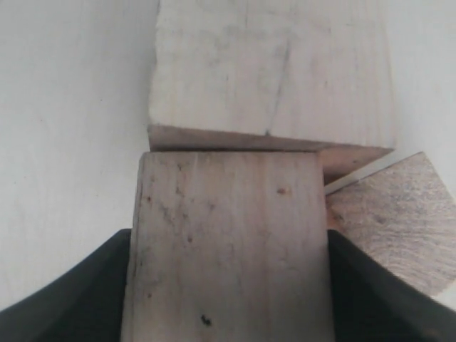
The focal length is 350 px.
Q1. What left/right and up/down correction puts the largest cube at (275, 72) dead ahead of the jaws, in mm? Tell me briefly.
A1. 14 mm to the right and 60 mm up should do it.

